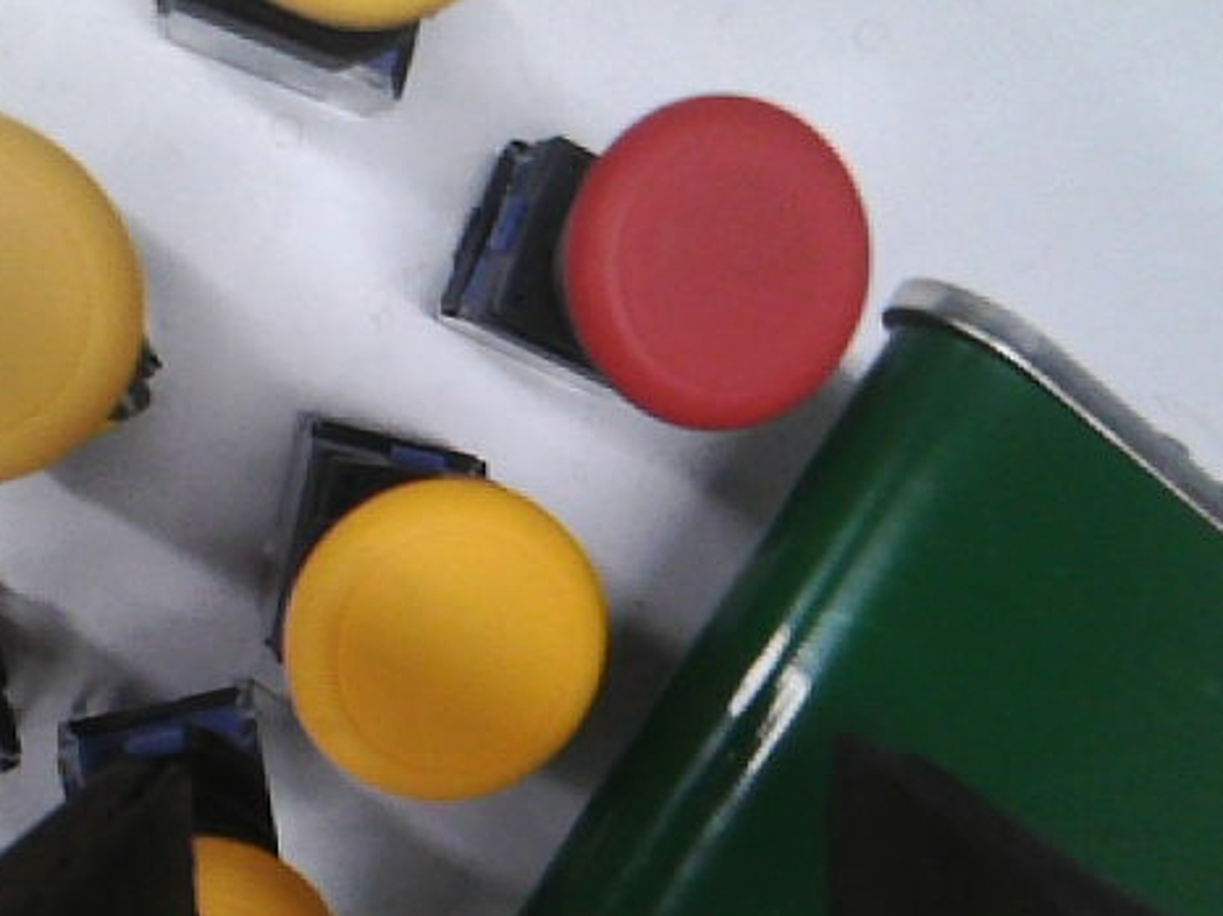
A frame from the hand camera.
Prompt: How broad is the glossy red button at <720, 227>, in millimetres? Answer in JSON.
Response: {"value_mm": 37}

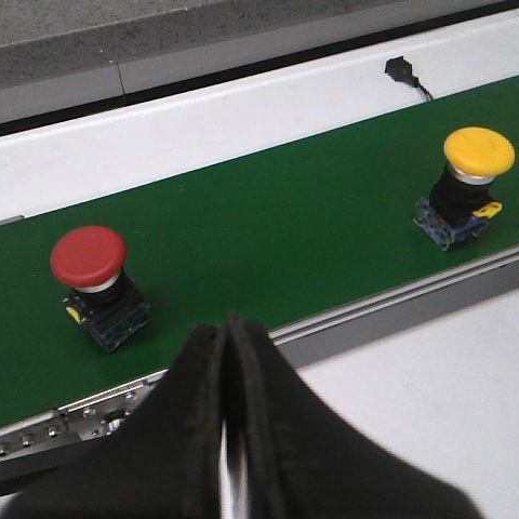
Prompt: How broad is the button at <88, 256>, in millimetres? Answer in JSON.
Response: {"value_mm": 40}

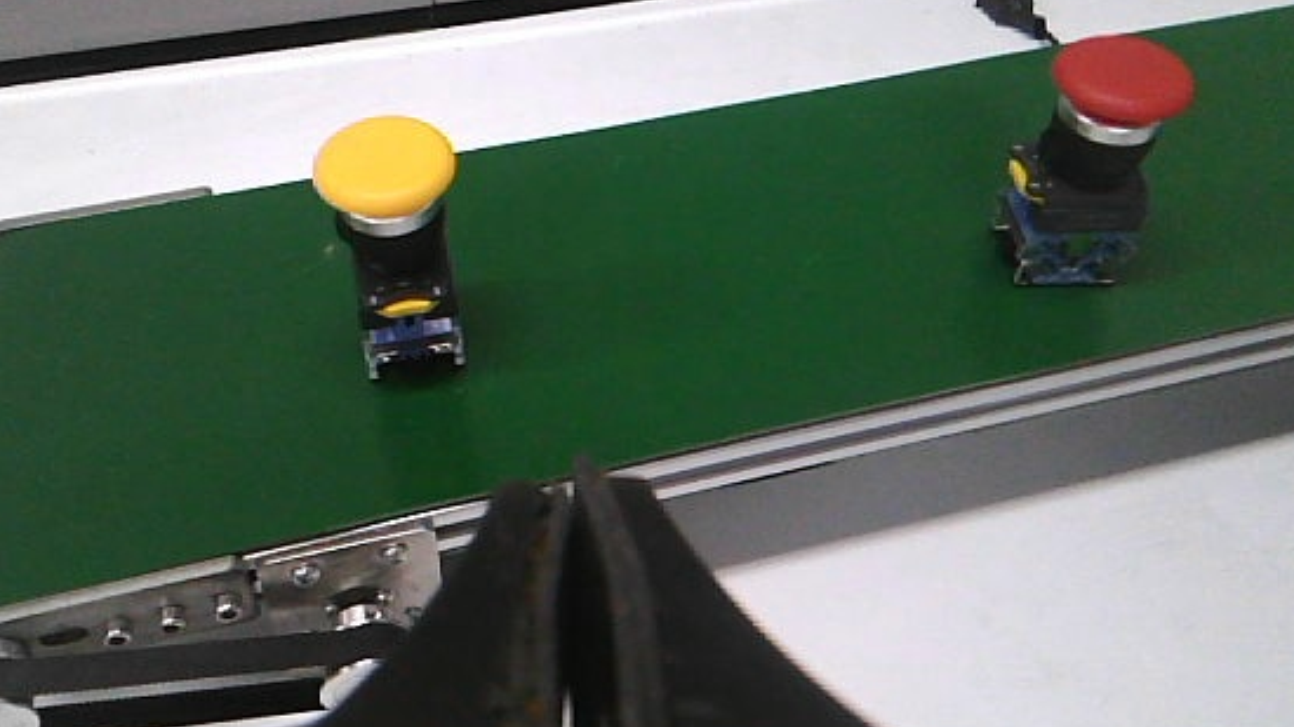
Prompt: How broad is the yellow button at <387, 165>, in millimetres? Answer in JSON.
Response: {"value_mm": 35}

